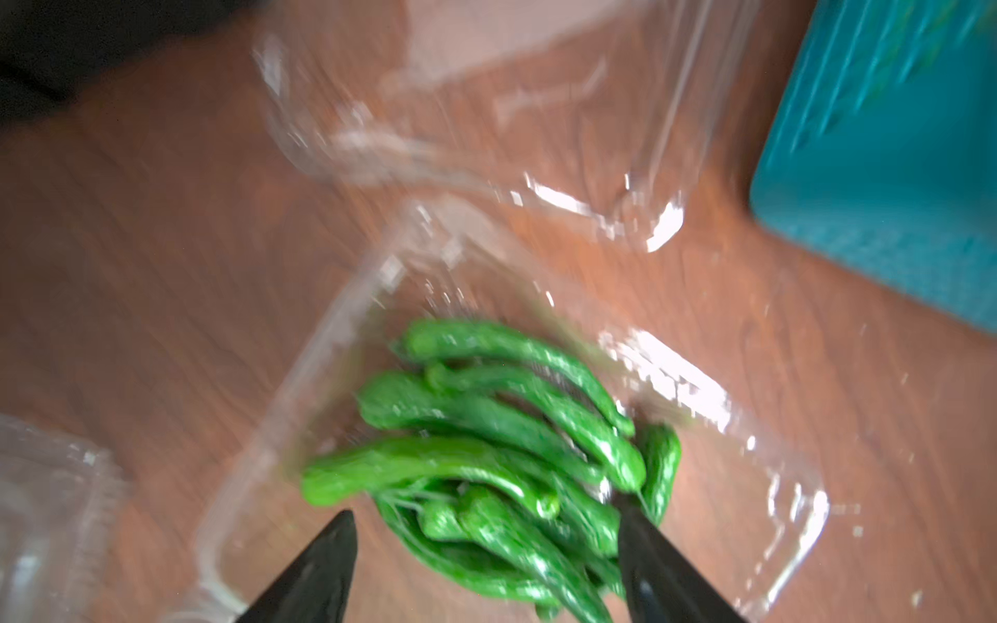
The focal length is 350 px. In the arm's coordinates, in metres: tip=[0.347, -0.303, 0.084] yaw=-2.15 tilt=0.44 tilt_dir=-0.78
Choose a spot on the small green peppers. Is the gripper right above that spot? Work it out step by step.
Small green peppers: at (485, 431)
Spot straight below the gripper: (484, 456)
Gap right in the image ≈ 0.001 m
Gap up in the image ≈ 0.006 m
Image right, in the arm's axes = (cos(yaw), sin(yaw)) = (cos(-2.15), sin(-2.15)) = (-0.547, -0.837)
Image up, in the arm's axes = (-sin(yaw), cos(yaw)) = (0.837, -0.547)
Move = gap right × image right + gap up × image up = 0.001 × (-0.547, -0.837) + 0.006 × (0.837, -0.547) = (0.004, -0.004) m
Target = tip + move = (0.347, -0.303) + (0.004, -0.004) = (0.351, -0.307) m
Length of the move = √(0.004² + (-0.004)²) = 0.006 m
Lined up (within 0.02 m)? 0.006 < 0.02, so yes
